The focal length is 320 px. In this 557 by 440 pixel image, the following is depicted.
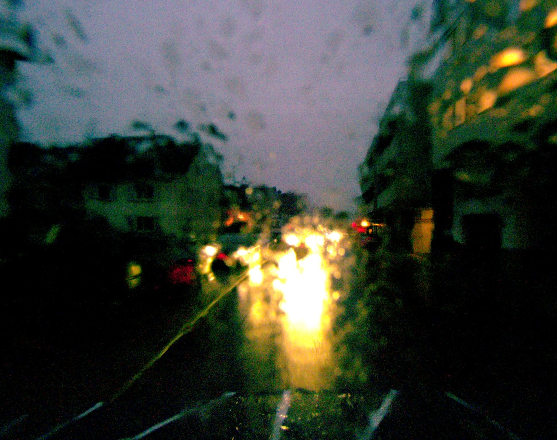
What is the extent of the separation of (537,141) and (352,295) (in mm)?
6836

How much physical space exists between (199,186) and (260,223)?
2149cm

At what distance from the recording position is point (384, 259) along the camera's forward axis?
19.1 meters

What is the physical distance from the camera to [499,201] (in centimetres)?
1058

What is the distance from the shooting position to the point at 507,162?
10267 millimetres

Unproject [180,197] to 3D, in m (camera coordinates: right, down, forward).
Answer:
(-7.54, -1.66, 24.62)

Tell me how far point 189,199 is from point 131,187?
15.0 feet

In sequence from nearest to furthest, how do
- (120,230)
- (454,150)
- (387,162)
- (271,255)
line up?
(454,150) → (271,255) → (387,162) → (120,230)

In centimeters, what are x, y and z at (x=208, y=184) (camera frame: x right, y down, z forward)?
(-654, -325, 2988)

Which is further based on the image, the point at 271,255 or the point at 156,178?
the point at 156,178

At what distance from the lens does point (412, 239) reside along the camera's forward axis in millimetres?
22224

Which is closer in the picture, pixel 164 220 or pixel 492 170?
pixel 492 170

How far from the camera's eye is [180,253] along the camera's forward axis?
681 cm

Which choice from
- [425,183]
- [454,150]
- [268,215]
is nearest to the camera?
[454,150]

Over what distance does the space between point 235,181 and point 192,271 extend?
59.5 feet

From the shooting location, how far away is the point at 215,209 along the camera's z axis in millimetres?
31467

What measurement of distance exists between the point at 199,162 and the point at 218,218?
649 centimetres

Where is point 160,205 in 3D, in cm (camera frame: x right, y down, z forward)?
(-899, -107, 2443)

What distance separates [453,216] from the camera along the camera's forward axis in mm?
14255

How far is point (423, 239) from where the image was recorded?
21.6 meters

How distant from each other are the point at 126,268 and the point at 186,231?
70.5ft

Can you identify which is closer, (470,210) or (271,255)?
(470,210)

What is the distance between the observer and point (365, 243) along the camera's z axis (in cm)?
2845
